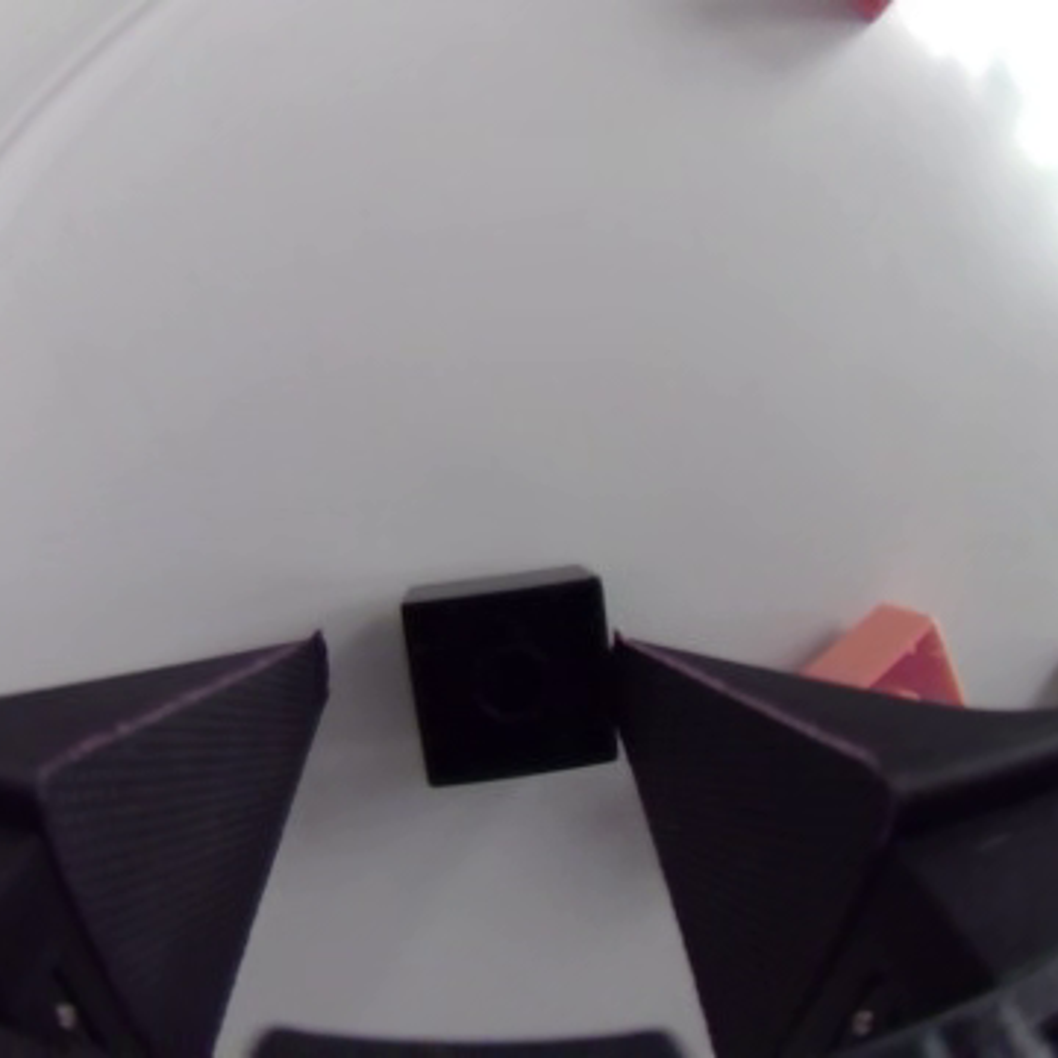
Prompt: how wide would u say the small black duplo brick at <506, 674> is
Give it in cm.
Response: The small black duplo brick at <506, 674>: about 3.2 cm.

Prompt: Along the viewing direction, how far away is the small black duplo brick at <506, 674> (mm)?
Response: 101 mm, roughly.

